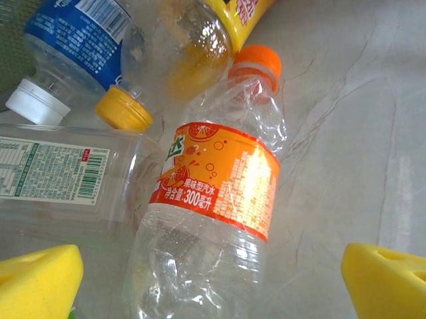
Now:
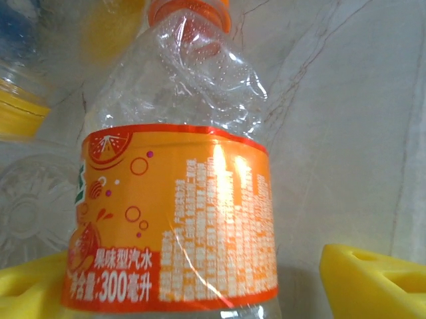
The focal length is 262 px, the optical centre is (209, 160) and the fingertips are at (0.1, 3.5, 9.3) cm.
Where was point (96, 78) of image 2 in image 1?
[175, 107]
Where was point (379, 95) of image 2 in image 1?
[370, 139]
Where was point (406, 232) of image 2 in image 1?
[388, 225]
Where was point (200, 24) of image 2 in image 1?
[263, 83]
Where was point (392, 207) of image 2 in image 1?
[378, 209]
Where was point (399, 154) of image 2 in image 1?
[382, 176]
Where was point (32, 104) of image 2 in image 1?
[148, 114]
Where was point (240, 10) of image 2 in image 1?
[282, 78]
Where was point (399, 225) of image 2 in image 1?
[383, 221]
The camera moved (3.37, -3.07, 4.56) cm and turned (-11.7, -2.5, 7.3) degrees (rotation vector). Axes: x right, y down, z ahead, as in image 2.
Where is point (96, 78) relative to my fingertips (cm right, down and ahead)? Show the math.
Same point in image 1: (175, 107)
Lens distortion: small
Corrected for the turn = (175, 107) rotated by (11.7, 2.5, -7.3) degrees = (174, 53)
Parallax in x = 174 - 96 = 78 px
Pixels from centre = 174 - 209 = -35 px
Depth = (focal length * move right - pixels from centre * move ahead) / parallax = (262 * 3.37 - (-35) * 4.56) / 78 = (882.94 - (-159.6)) / 78 = 1042.54 / 78 = 13.4 cm
Right of the camera = (x - centre x) * depth / focal length = (96 - 209) * 13.4 / 262 = -5.8 cm
Down from the camera = (y - centre y) * depth / focal length = (78 - 160) * 13.4 / 262 = -4.2 cm
From the fingertips = (right, down, depth) - fingertips = (-5.8, -4.2, 13.4) - (0.1, 3.5, 9.3) = (-5.9, -7.7, 4.1) cm
Between the fingers? no
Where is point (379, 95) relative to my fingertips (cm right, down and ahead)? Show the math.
Same point in image 1: (370, 139)
Lens distortion: small
Corrected for the turn = (370, 139) rotated by (11.7, 2.5, -7.3) degrees = (387, 59)
Parallax in y = 59 - 95 = -36 px
Pixels from centre = 59 - 160 = -101 px
Depth = (focal length * move down - pixels from centre * move ahead) / parallax = (262 * (-3.07) - (-101) * 4.56) / (-36) = (-804.34 - (-460.56)) / (-36) = -343.78 / (-36) = 9.5 cm
Right of the camera = (x - centre x) * depth / focal length = (379 - 209) * 9.5 / 262 = 6.2 cm
Down from the camera = (y - centre y) * depth / focal length = (95 - 160) * 9.5 / 262 = -2.4 cm
From the fingertips = (right, down, depth) - fingertips = (6.2, -2.4, 9.5) - (0.1, 3.5, 9.3) = (6.1, -5.9, 0.2) cm
Between the fingers? no
